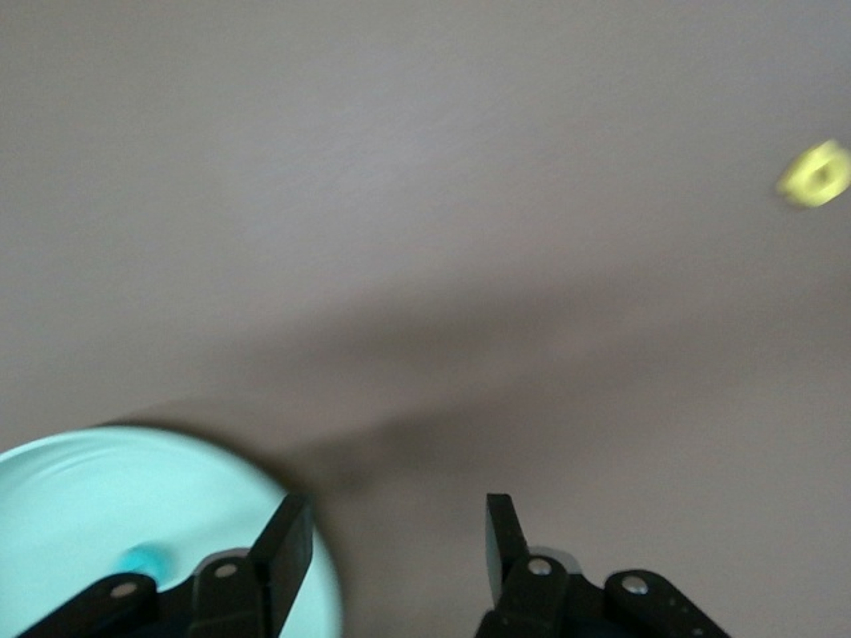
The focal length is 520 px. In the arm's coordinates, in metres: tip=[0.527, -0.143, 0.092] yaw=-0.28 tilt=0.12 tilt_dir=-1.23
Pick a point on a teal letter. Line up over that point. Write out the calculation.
Teal letter: pixel (142, 560)
Where the gripper would land: (394, 409)
Error right in the picture ≈ -0.130 m
Error up in the picture ≈ -0.070 m
Picture right, in the arm's axes = (cos(yaw), sin(yaw)) = (cos(-0.28), sin(-0.28)) = (0.961, -0.276)
Picture up, in the arm's axes = (-sin(yaw), cos(yaw)) = (0.276, 0.961)
Move = error right * picture right + error up * picture up = -0.130 * (0.961, -0.276) + (-0.070) * (0.276, 0.961) = (-0.144, -0.031) m
Target = tip + move = (0.527, -0.143) + (-0.144, -0.031) = (0.383, -0.174) m
Distance to move = sqrt((-0.144)^2 + (-0.031)^2) = 0.147 m
Already lined up (within 0.02 m)? 0.147 >= 0.02, so no
